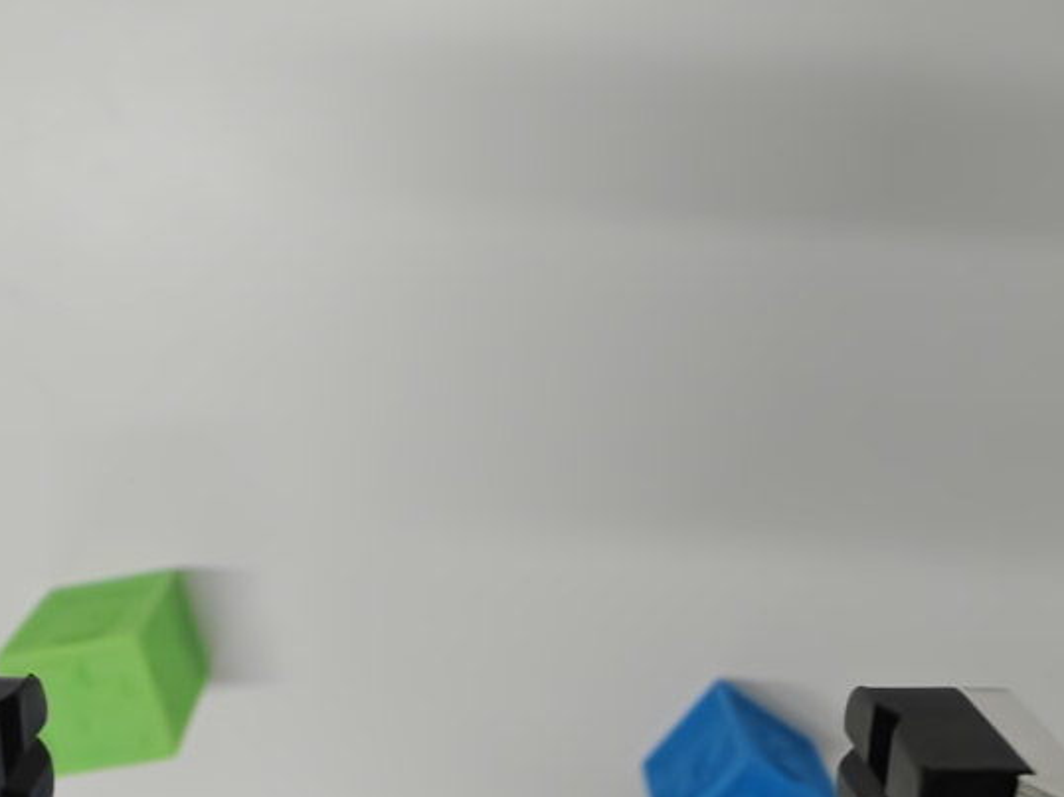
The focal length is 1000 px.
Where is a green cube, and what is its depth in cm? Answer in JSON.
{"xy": [111, 665], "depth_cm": 37.4}
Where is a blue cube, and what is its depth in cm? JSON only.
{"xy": [742, 794], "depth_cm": 39.5}
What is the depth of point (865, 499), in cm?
40.9
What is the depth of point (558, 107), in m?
0.360
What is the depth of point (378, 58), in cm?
35.5
